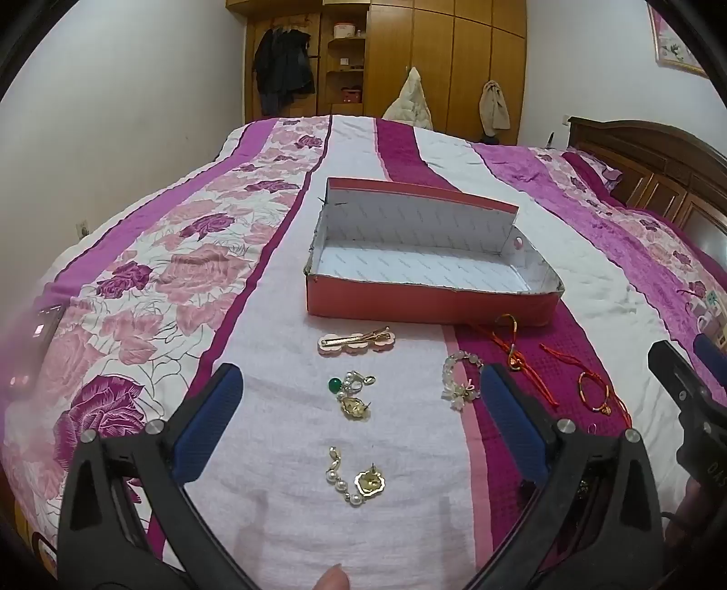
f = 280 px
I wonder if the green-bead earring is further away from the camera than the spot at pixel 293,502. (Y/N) Y.
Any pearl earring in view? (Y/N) Y.
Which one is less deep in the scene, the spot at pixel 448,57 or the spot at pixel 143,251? The spot at pixel 143,251.
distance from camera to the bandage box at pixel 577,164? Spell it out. Can't see any bandage box.
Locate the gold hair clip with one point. 357,341
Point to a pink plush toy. No pink plush toy in view.
